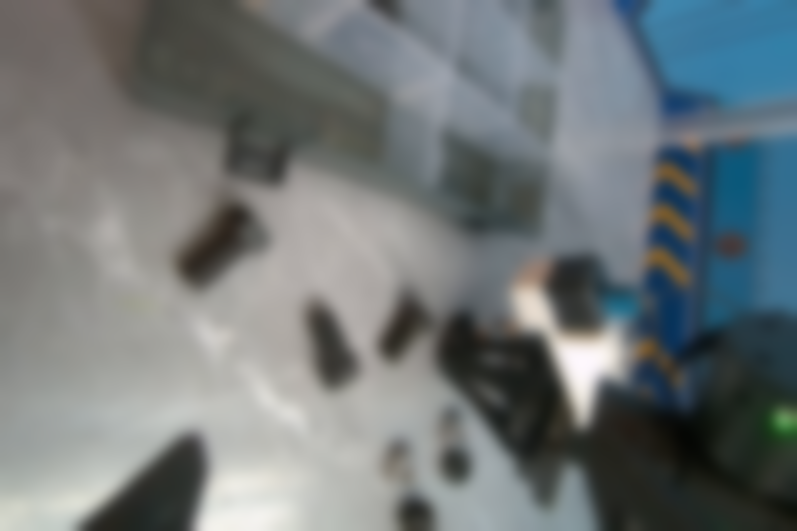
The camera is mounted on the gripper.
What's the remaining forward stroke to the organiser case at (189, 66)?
0.141 meters
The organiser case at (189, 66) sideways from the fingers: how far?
left: 0.097 meters
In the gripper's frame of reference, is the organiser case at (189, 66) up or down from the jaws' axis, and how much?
up: 0.068 meters
